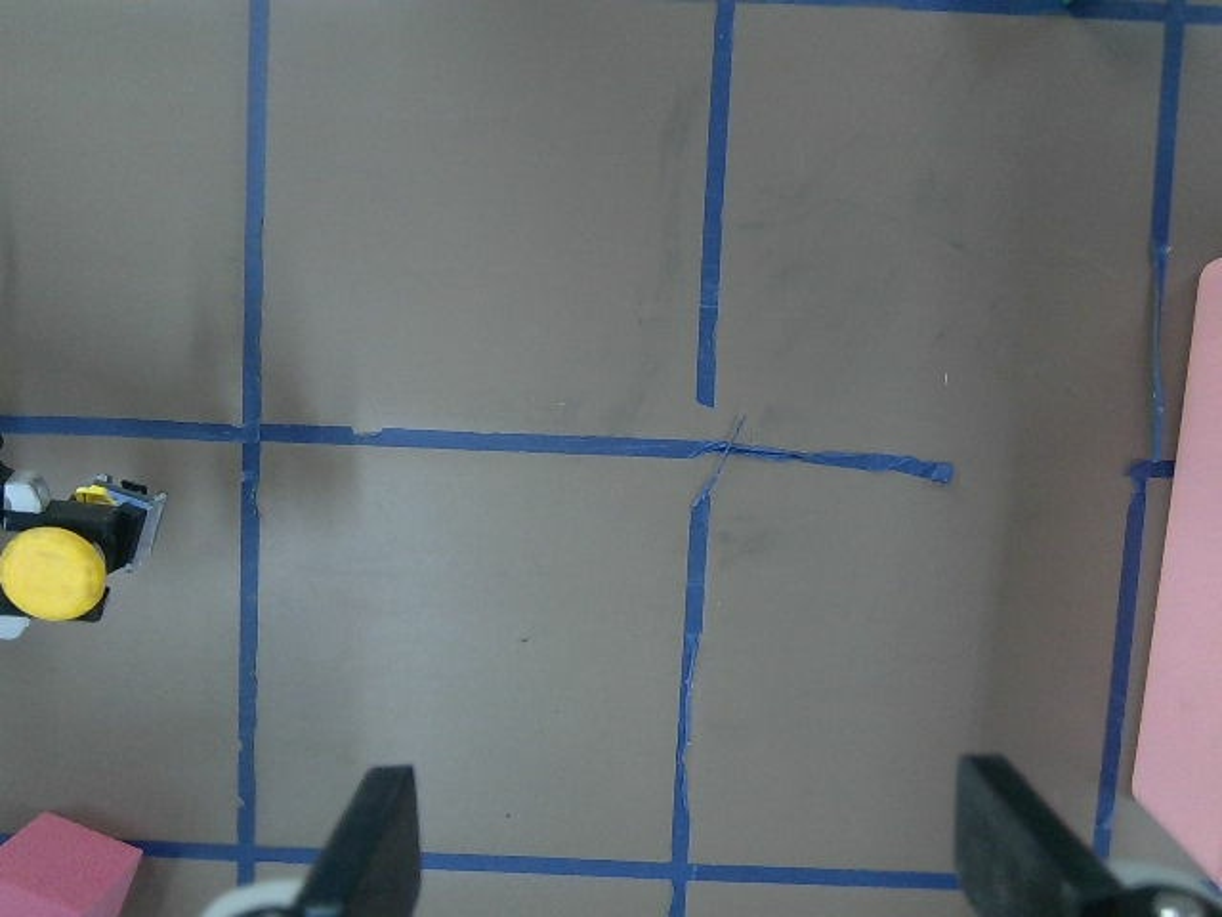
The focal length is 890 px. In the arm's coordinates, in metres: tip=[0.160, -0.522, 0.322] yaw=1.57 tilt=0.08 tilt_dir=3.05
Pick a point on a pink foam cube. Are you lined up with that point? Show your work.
Pink foam cube: at (62, 870)
Going straight down, the gripper lands at: (638, 556)
Error right in the image ~ -0.303 m
Error up in the image ~ -0.153 m
Image right, in the arm's axes = (cos(yaw), sin(yaw)) = (cos(1.57), sin(1.57)) = (0.001, 1.000)
Image up, in the arm's axes = (-sin(yaw), cos(yaw)) = (-1.000, 0.001)
Move = error right * image right + error up * image up = -0.303 * (0.001, 1.000) + (-0.153) * (-1.000, 0.001) = (0.153, -0.303) m
New position = tip + move = (0.160, -0.522) + (0.153, -0.303) = (0.313, -0.825) m
Distance to move = sqrt(0.153**2 + (-0.303)**2) = 0.339 m
Lined up (within 0.02 m)? 0.339 >= 0.02, so no
